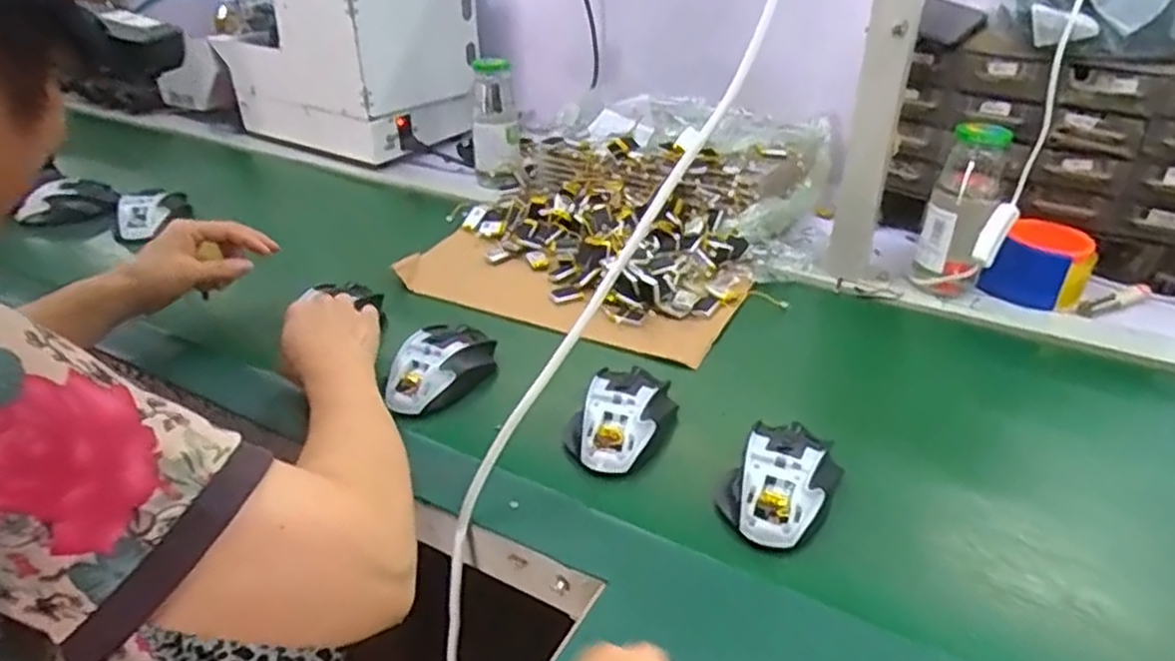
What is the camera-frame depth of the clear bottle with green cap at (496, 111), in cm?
101.1
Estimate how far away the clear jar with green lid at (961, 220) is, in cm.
75.5
